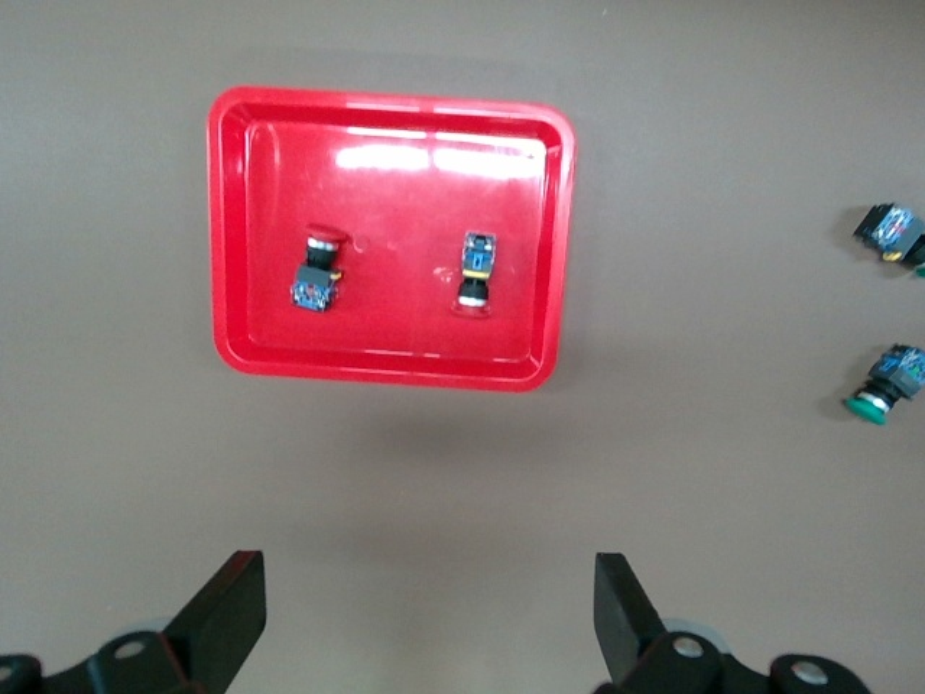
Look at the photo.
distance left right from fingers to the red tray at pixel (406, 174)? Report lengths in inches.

1.9 in to the left, approximately.

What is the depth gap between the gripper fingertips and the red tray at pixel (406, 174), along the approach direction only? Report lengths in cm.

38.7 cm from the fingertips.

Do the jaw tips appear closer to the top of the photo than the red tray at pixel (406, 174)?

No.

